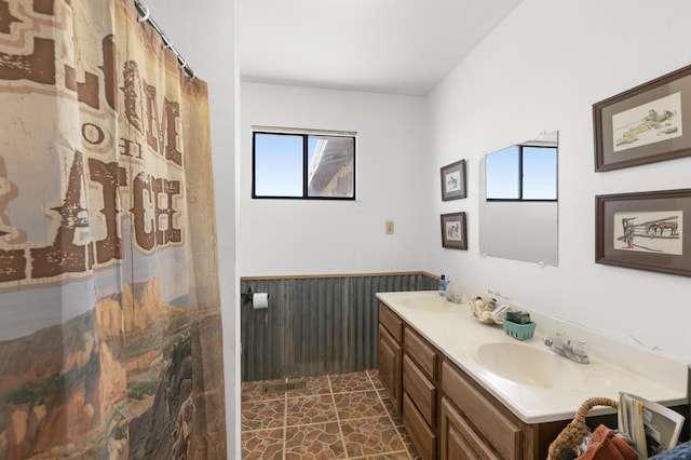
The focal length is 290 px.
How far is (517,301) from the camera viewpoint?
1.68 m

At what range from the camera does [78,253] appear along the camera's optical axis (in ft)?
1.56

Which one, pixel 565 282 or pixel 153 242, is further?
pixel 565 282

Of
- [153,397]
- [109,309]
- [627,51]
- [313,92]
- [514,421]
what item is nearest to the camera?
[109,309]

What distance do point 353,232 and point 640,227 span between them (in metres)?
1.98

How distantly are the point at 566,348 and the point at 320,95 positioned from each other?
2.59 m

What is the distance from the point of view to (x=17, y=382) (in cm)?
43

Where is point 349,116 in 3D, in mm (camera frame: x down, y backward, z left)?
(-1092, -2736, -36)

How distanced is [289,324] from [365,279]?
0.82 metres

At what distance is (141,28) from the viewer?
77 cm

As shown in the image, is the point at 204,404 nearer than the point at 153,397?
No

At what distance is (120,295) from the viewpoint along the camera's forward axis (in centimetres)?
64

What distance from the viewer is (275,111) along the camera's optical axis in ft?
8.59

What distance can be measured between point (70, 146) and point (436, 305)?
2.19 m

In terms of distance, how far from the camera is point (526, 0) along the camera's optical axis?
160cm

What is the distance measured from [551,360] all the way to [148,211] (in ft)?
5.39

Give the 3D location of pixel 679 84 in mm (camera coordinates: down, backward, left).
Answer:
(-485, -953, -1115)

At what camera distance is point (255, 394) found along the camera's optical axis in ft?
7.83

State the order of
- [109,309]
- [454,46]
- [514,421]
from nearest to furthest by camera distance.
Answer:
[109,309] < [514,421] < [454,46]

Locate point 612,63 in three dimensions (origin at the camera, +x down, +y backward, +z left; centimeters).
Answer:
(-68, -117, -110)

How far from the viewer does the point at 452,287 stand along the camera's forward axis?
7.32ft

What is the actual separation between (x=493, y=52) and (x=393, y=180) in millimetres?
1271

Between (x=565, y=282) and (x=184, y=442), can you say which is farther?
(x=565, y=282)
